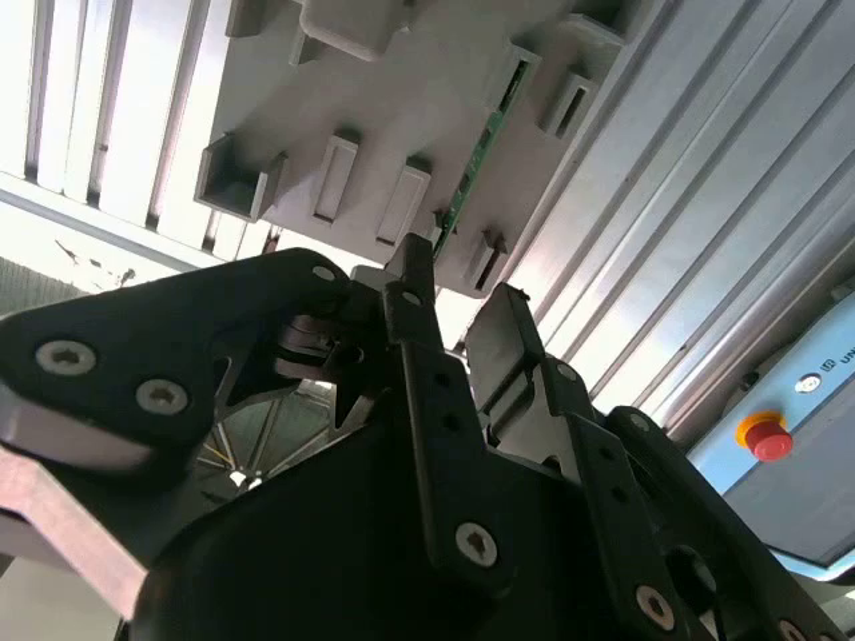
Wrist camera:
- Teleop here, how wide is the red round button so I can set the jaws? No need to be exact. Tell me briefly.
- roughly 3cm
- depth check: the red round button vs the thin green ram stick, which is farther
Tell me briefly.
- The red round button is more distant.
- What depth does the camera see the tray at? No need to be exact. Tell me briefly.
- 31cm or so.
